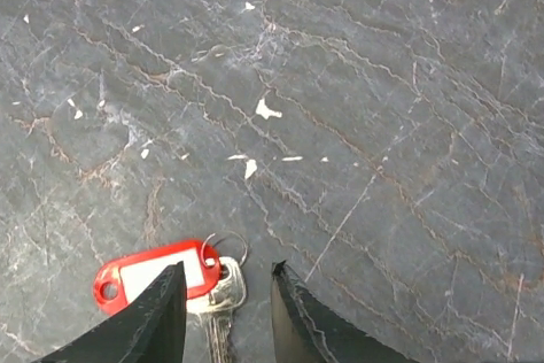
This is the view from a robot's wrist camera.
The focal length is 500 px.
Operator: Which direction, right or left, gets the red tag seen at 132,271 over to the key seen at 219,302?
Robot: right
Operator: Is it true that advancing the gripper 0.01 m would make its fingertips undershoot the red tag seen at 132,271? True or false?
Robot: true
